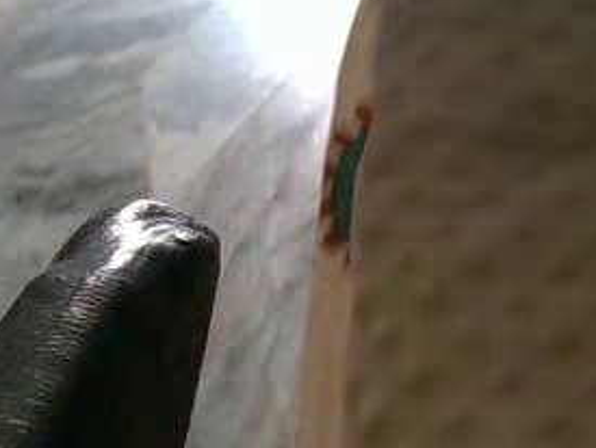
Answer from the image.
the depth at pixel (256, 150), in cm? About 108.5 cm.
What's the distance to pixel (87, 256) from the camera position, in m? About 0.090 m.
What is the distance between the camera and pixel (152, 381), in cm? About 8.4 cm.
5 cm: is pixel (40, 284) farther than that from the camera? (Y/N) Y.
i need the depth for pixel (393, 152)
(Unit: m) About 0.318 m.
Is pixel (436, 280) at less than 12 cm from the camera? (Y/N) N.
